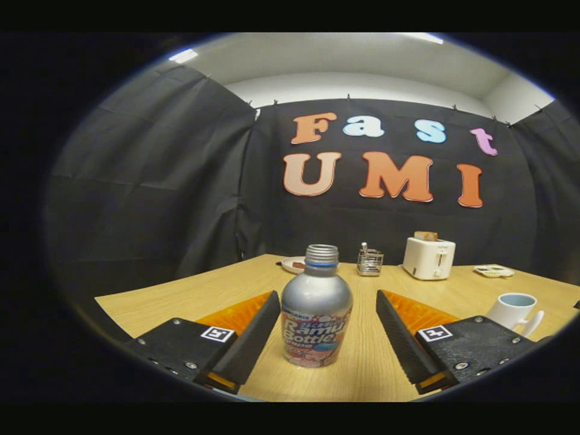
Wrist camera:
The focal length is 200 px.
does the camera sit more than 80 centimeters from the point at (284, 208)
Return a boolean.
True
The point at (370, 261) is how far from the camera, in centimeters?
66.5 centimeters.
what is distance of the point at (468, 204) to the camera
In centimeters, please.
69.4 centimeters.
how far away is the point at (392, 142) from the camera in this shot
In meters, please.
0.881 meters.
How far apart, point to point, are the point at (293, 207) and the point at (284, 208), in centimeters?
5.2 centimeters.
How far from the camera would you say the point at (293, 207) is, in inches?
43.0 inches.
